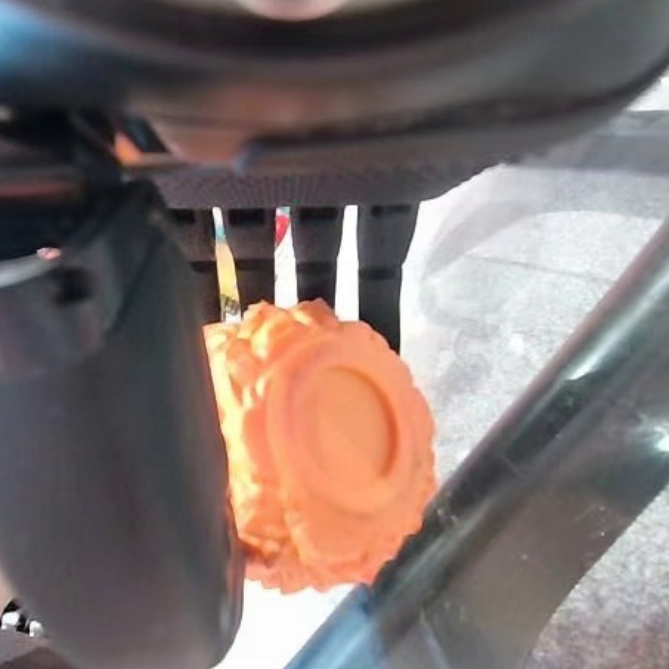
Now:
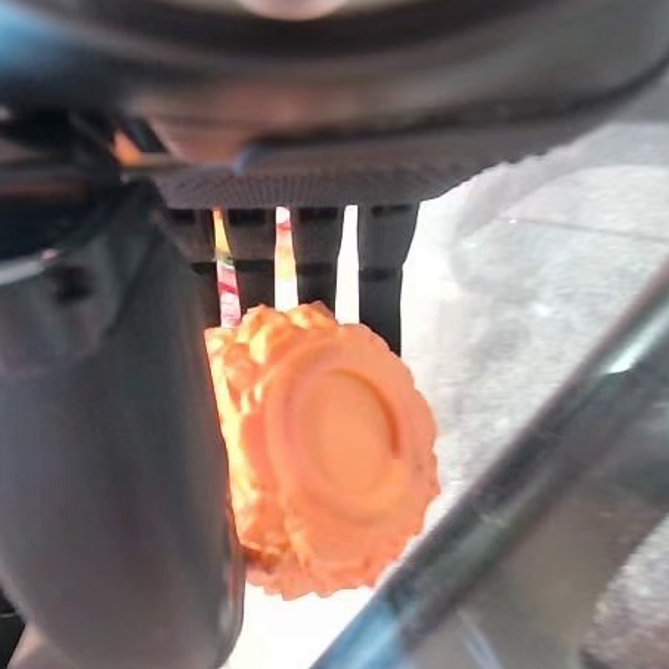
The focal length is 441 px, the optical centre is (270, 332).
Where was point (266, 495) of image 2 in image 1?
moved
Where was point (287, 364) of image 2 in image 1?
moved
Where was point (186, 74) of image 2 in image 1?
on the gripper
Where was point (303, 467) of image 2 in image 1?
moved
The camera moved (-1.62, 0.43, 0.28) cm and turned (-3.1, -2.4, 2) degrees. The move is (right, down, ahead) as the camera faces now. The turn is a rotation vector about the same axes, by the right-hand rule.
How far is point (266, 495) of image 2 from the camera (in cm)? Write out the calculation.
Match in image 1: it moved, so can't triangulate
Estimated depth ≈ 10.0 cm
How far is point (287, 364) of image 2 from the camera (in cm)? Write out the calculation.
Match in image 1: it moved, so can't triangulate
Estimated depth ≈ 11.0 cm
